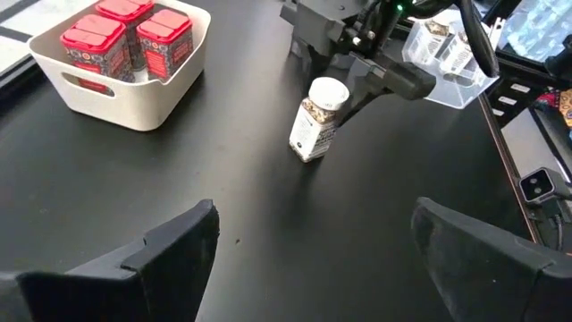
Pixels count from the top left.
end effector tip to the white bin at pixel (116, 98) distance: 31 cm
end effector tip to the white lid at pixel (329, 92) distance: 24 cm
